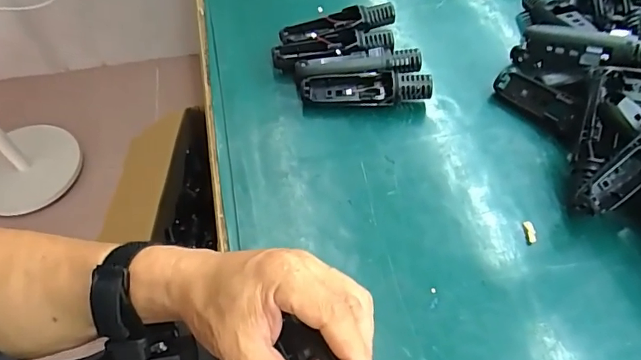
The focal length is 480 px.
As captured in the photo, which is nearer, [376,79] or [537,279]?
[537,279]

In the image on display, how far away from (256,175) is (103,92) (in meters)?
1.413

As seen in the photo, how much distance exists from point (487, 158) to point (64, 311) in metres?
0.358

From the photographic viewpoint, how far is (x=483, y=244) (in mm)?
379

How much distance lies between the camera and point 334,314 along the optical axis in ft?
0.874

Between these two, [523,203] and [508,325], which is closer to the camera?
[508,325]

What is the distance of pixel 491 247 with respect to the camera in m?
0.378

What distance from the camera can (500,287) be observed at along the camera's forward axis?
0.359 metres

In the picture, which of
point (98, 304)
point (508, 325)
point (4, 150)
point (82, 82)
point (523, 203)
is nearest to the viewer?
point (98, 304)

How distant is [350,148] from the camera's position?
1.430ft

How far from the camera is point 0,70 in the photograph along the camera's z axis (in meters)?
1.483

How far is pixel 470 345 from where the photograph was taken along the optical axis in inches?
13.28

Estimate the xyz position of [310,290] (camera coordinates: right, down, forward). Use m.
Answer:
(-0.006, 0.063, 0.272)

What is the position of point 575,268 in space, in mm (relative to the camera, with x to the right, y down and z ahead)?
(198, 68, 372)

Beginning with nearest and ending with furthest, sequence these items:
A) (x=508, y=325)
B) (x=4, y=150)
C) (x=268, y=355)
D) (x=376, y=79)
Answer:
(x=268, y=355), (x=508, y=325), (x=376, y=79), (x=4, y=150)

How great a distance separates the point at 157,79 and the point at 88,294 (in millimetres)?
1433

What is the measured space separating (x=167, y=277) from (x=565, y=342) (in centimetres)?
27.6

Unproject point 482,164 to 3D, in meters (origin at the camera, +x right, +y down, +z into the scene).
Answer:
(0.144, -0.014, 0.426)

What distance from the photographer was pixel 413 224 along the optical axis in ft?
1.272

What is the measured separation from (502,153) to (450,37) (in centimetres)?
16.0

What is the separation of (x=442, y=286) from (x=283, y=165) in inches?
6.56

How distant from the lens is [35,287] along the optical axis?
0.319 metres

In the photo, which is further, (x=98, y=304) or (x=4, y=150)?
(x=4, y=150)
